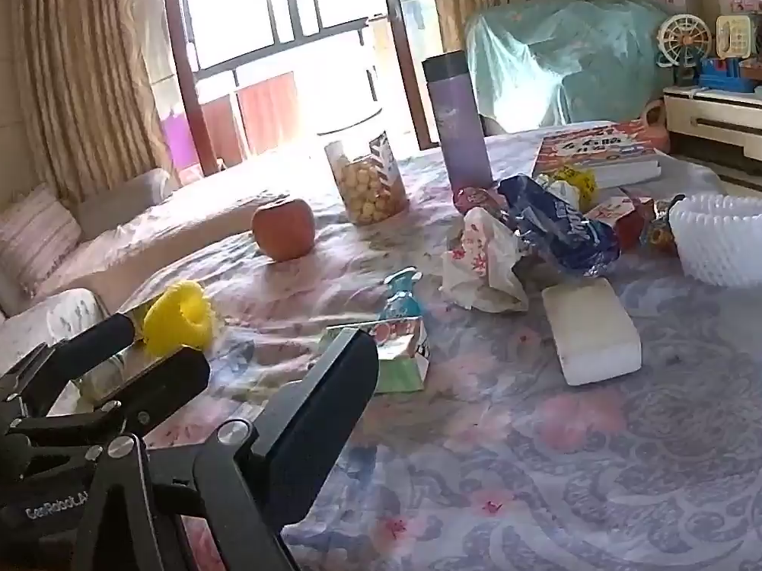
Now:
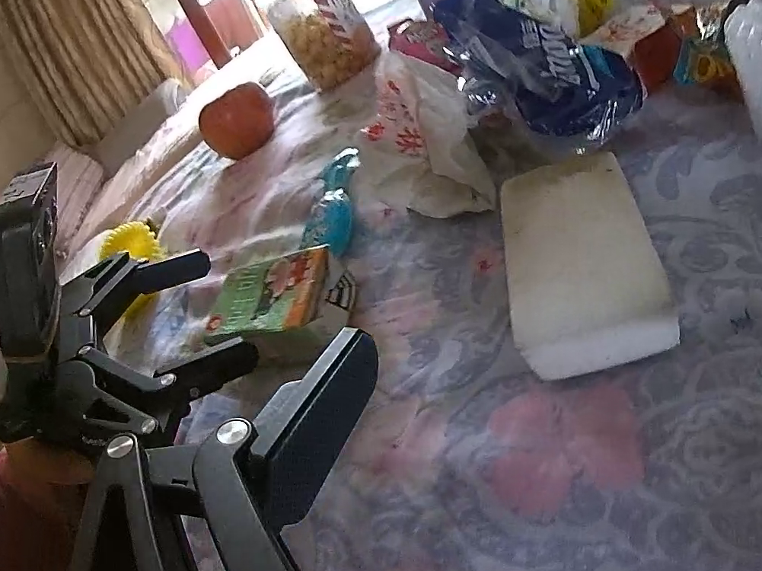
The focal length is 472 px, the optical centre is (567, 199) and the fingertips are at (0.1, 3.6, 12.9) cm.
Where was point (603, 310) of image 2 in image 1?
[604, 345]
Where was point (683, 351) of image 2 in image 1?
[643, 372]
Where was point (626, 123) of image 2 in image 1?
[608, 268]
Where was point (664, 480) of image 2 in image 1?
[637, 427]
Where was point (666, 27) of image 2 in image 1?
[635, 211]
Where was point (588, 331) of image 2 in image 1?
[597, 354]
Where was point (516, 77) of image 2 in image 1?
[552, 232]
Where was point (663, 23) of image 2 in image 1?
[633, 209]
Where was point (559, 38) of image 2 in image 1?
[576, 213]
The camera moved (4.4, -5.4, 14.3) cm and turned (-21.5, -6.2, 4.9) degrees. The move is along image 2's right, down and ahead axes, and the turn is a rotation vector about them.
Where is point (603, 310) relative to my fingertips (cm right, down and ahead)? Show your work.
Same point in image 1: (604, 345)
Lens distortion: small
With the camera's turn undone = (604, 345) rotated by (21.5, 6.2, -4.9) degrees = (659, 158)
Disparity in y = 158 - 310 = -152 px
Pixels from centre = 158 - 199 = -41 px
Depth = (focal length * move down - pixels from centre * move ahead) / disparity = (472 * (-5.4) - (-41) * 14.3) / (-152) = (-2548.8 - (-586.3)) / (-152) = -1962.5 / (-152) = 12.9 cm
Right of the camera = (x - centre x) * depth / focal length = (603 - 567) * 12.9 / 472 = 1.0 cm
Down from the camera = (y - centre y) * depth / focal length = (310 - 199) * 12.9 / 472 = 3.0 cm
Offset = (right, down, depth) - fingertips = (1.0, 3.0, 12.9) - (0.1, 3.6, 12.9) = (0.9, -0.6, 0.0) cm
Between the fingers? yes
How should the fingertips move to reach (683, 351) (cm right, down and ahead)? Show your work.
Same point in image 1: (643, 372)
Lens distortion: small
With the camera's turn undone = (643, 372) rotated by (21.5, 6.2, -4.9) degrees = (698, 181)
Disparity in y = 181 - 351 = -170 px
Pixels from centre = 181 - 199 = -18 px
Depth = (focal length * move down - pixels from centre * move ahead) / disparity = (472 * (-5.4) - (-18) * 14.3) / (-170) = (-2548.8 - (-257.4)) / (-170) = -2291.4 / (-170) = 13.5 cm
Right of the camera: about 3.6 cm
Down from the camera: about 4.6 cm
Offset = (right, down, depth) - fingertips = (3.6, 4.6, 13.5) - (0.1, 3.6, 12.9) = (3.5, 1.0, 0.6) cm
Between the fingers? maybe
